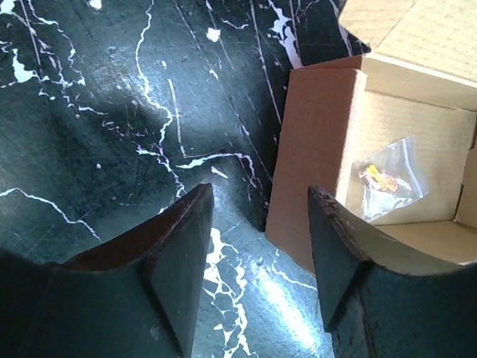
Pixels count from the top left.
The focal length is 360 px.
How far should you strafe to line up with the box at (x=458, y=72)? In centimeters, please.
Right 9.5 cm.

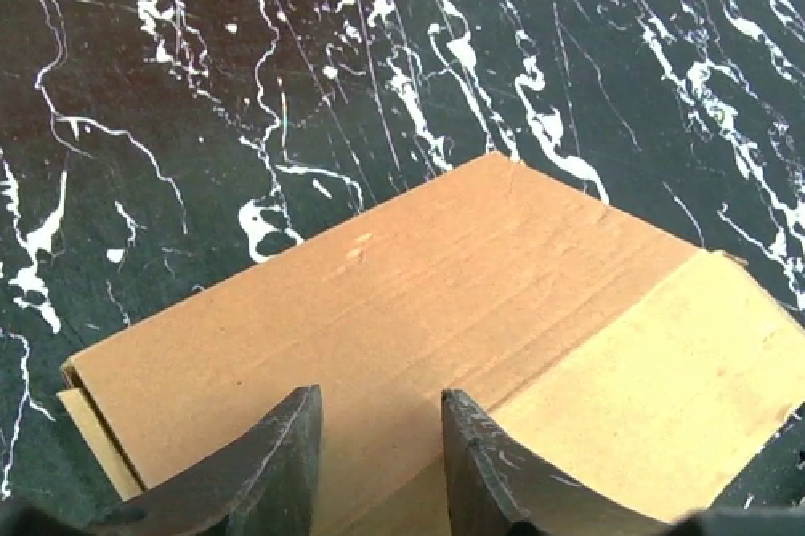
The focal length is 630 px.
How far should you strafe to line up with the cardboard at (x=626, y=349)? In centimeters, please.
Right 6.8 cm.

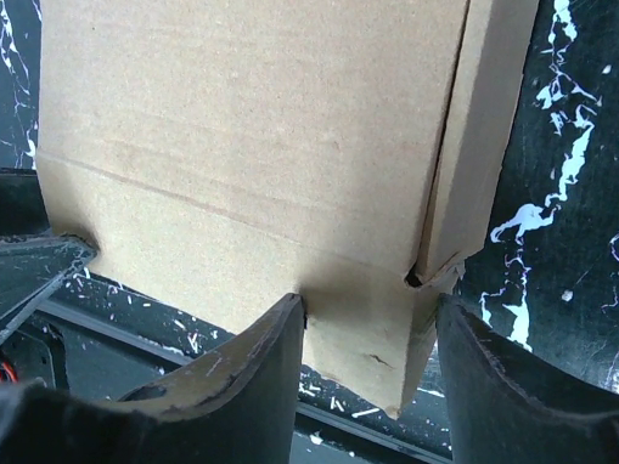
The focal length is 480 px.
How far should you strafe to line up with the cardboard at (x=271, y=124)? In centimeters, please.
Left 2.9 cm.

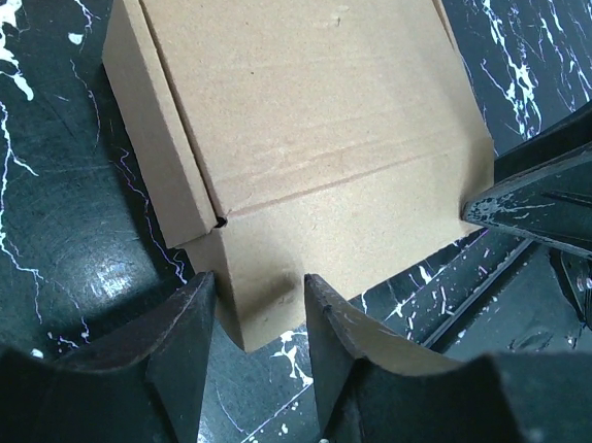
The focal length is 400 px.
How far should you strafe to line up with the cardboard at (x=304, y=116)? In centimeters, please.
Right 1.8 cm.

